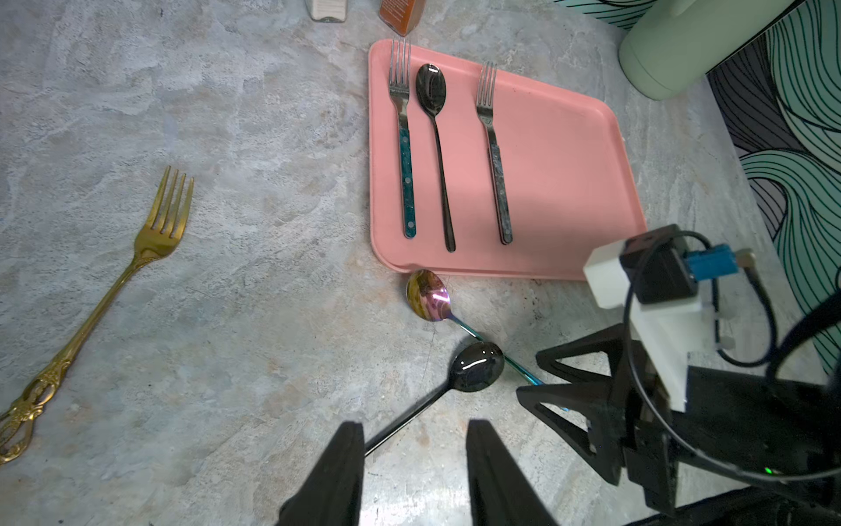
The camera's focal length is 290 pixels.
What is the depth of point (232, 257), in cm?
24.3
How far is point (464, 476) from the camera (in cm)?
25.1
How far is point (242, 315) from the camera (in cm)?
23.4
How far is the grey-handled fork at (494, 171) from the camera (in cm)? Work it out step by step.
Real span ~ 22.9 cm
Opposite edges: (484, 63), (501, 241)
Span in the image = sqrt((501 - 484)**2 + (241 - 63)**2) = 179 px
Distance from the camera = focal length * real span / span in the image = 290 * 22.9 / 179 = 37.1 cm
